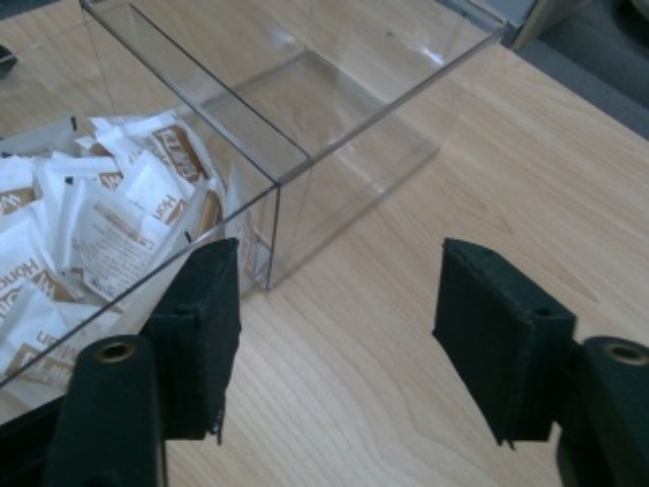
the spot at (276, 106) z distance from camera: 35.6 cm.
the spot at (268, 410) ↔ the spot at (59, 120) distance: 20.6 cm.
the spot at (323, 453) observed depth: 23.5 cm.
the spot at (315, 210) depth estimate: 24.3 cm.
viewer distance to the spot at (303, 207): 22.5 cm.
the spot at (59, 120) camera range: 24.9 cm.
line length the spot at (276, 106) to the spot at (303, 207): 16.3 cm.
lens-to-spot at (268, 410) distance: 24.1 cm.
